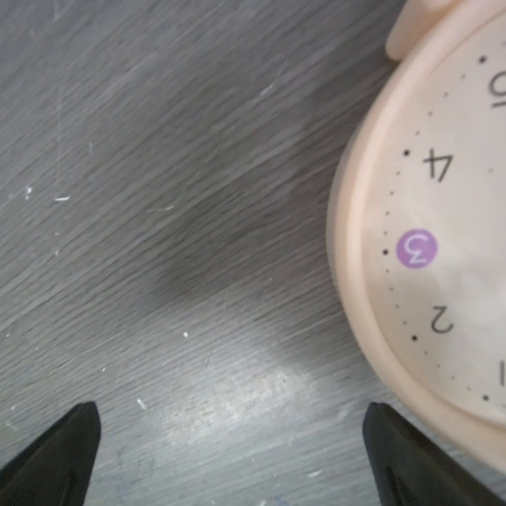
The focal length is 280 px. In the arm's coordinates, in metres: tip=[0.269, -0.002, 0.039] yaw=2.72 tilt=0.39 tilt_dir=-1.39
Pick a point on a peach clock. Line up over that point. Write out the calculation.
Peach clock: pixel (504, 219)
Going straight down, the gripper lands at: (257, 370)
Offset right in the picture ≈ 0.070 m
Offset up in the picture ≈ 0.062 m
Picture right, in the arm's axes = (cos(yaw), sin(yaw)) = (cos(2.72), sin(2.72)) = (-0.912, 0.409)
Picture up, in the arm's axes = (-sin(yaw), cos(yaw)) = (-0.409, -0.912)
Move = offset right × picture right + offset up × picture up = 0.070 × (-0.912, 0.409) + 0.062 × (-0.409, -0.912) = (-0.089, -0.028) m
Target = tip + move = (0.269, -0.002) + (-0.089, -0.028) = (0.180, -0.030) m
Length of the move = √((-0.089)² + (-0.028)²) = 0.093 m
Lined up to begin with (within 0.02 m)? 0.093 ≥ 0.02, so no
